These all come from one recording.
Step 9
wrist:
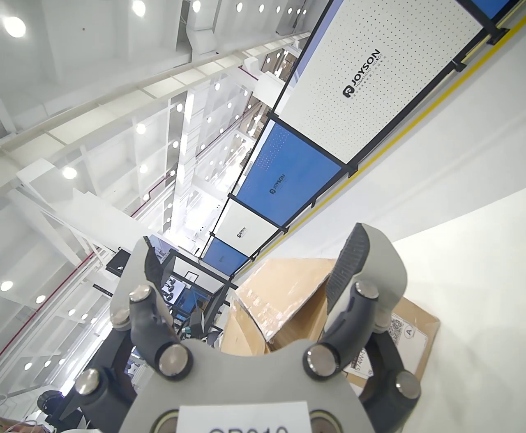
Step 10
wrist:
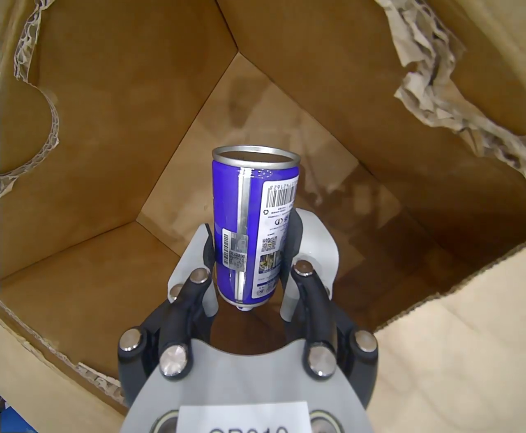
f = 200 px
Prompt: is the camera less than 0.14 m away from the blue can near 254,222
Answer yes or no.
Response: yes

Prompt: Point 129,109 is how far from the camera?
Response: about 0.13 m

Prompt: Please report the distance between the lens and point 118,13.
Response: about 0.08 m

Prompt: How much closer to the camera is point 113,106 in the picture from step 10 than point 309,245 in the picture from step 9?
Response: 2.18 m

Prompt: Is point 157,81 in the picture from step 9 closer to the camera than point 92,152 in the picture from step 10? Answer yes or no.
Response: no

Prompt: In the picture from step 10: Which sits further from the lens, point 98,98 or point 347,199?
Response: point 347,199

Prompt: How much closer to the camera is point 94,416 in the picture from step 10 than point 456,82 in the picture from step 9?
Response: 1.26 m

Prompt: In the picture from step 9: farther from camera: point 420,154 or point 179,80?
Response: point 179,80

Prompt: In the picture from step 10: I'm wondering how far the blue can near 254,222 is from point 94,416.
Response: about 0.18 m

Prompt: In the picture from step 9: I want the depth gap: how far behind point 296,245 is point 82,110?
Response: about 1.17 m

